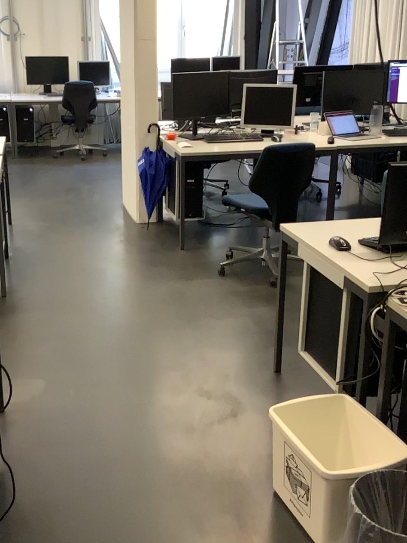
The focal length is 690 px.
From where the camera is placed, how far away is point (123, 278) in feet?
14.7

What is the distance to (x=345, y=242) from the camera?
2877mm

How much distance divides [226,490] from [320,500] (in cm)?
41

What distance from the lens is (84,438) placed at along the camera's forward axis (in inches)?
108

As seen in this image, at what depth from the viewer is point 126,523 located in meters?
2.30

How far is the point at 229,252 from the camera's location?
4.70 metres

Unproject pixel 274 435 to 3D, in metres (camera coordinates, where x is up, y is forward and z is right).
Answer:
(-0.57, 2.44, 0.25)

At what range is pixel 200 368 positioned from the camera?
3.34 metres

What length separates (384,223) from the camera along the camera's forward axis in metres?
2.71

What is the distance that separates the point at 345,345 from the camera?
2.76 metres

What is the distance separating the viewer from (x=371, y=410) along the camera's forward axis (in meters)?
2.63

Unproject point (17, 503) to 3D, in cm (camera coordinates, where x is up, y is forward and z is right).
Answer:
(-79, 236, -63)

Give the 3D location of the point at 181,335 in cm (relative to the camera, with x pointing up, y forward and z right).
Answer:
(-34, 367, -12)

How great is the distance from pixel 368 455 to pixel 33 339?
1.91 metres
